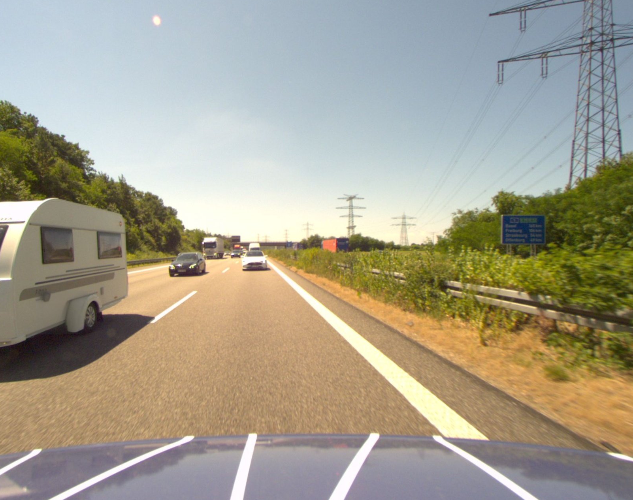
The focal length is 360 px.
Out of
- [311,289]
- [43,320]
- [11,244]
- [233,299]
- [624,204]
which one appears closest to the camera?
[11,244]

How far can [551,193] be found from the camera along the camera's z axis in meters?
42.4

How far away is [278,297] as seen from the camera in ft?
39.3

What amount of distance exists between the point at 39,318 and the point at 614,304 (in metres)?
7.28

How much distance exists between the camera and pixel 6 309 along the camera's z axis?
161 inches

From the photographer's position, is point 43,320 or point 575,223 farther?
point 575,223

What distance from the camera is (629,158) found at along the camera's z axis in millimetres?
44305

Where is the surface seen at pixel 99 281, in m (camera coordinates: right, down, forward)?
(-4.53, 0.66, 6.74)

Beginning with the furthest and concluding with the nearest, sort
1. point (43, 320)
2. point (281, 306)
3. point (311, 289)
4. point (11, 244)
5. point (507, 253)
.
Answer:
point (507, 253)
point (311, 289)
point (281, 306)
point (43, 320)
point (11, 244)

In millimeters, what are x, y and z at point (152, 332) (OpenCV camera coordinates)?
(-3473, 1724, 6979)

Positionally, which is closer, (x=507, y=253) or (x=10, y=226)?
(x=10, y=226)

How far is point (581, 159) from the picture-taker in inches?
2238

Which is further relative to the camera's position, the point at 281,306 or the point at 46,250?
the point at 281,306

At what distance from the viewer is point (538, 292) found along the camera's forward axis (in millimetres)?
6030

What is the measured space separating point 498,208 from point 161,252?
50693 millimetres

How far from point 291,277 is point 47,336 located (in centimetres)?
1555

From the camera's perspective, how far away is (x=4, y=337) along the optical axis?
4.06 meters

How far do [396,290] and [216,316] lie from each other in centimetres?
457

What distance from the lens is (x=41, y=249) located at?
478cm

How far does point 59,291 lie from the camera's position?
5.21 metres

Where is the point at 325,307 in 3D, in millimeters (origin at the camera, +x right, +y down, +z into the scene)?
(113, 1587, 9993)

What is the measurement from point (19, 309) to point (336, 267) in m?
14.3

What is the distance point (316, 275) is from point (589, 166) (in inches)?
2019
